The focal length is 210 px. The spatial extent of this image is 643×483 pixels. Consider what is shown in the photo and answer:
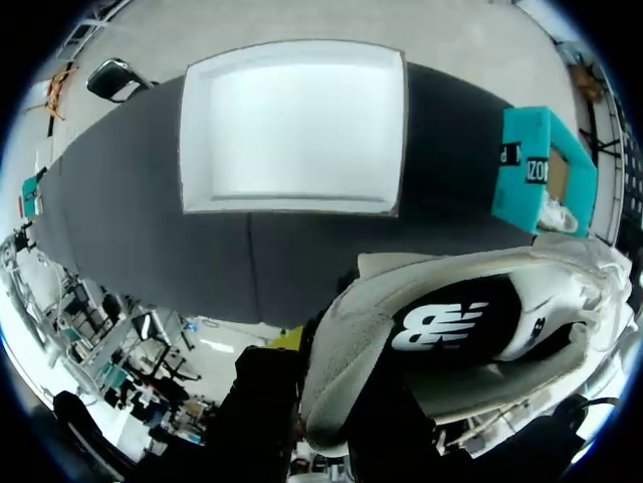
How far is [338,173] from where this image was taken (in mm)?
392

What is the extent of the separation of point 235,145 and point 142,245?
440mm

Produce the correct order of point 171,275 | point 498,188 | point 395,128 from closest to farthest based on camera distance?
1. point 395,128
2. point 498,188
3. point 171,275

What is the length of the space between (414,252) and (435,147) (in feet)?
0.782

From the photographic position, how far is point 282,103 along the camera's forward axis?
0.335m

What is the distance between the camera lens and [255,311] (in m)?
0.548

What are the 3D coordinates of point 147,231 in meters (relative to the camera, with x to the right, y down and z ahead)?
(-0.507, -0.045, 0.457)

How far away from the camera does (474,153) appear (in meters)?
0.350

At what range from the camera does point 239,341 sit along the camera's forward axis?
1727 millimetres

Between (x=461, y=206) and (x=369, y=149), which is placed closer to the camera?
(x=369, y=149)

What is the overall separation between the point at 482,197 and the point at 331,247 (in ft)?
1.272

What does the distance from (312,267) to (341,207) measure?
0.628 feet

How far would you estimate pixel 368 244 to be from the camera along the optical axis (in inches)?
17.74

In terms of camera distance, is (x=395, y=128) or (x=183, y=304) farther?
(x=183, y=304)

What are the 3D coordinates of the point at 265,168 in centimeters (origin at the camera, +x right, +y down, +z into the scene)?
(-11.4, -15.8, 39.2)

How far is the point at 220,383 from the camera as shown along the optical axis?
216.7 cm

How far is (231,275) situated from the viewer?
0.499 meters
